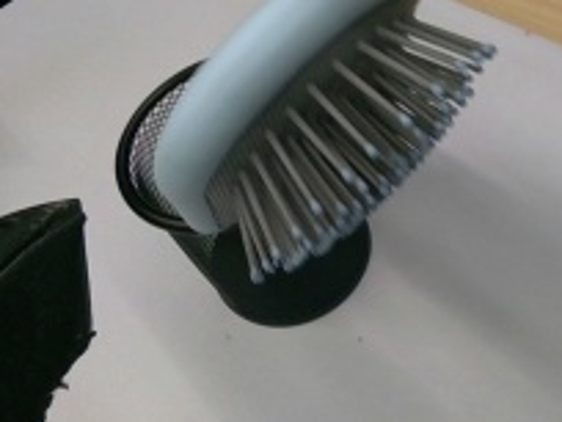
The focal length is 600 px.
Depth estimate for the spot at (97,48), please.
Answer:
46.2 cm
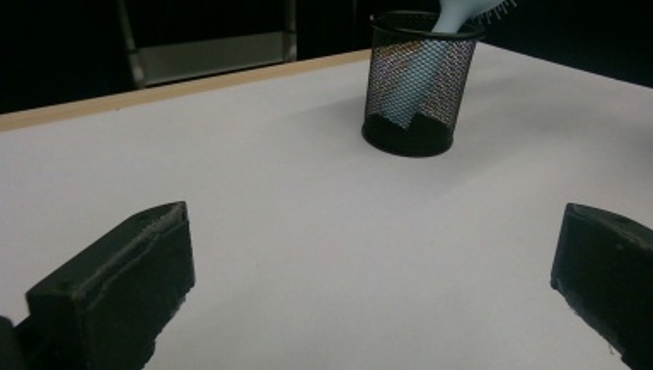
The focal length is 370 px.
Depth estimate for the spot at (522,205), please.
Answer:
26.2 cm
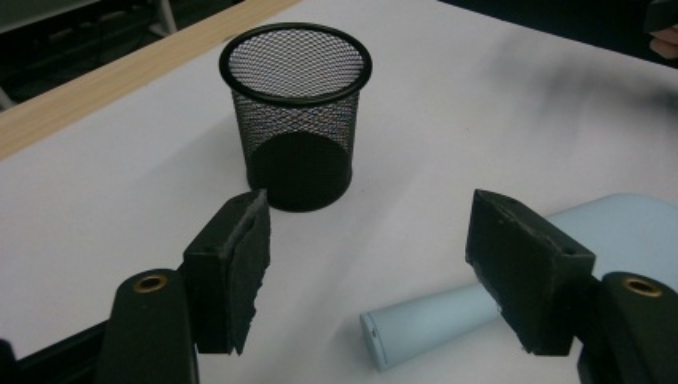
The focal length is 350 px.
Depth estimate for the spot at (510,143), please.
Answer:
32.2 cm
